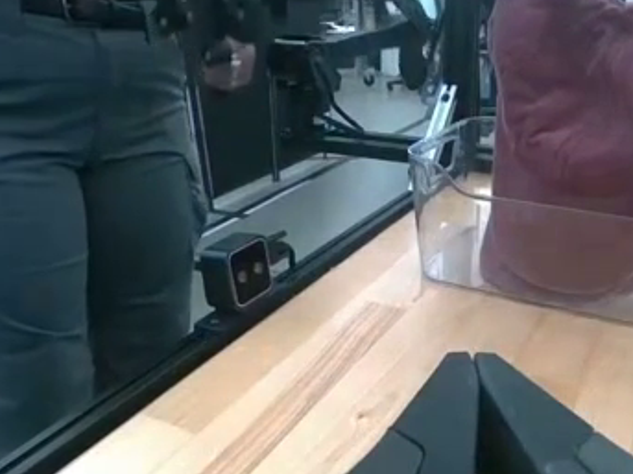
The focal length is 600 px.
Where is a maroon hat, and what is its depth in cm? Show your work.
Position in the image: (632, 80)
Edges: (620, 292), (630, 6)
Size in pixels = sqrt((630 - 620)**2 + (292 - 6)**2) = 286 px
True size ~ 19.2 cm
Depth = focal length * true size / size in pixels = 600 * 19.2 / 286 = 40.3 cm
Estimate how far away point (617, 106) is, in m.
0.388
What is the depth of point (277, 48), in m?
0.810
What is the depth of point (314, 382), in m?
0.388
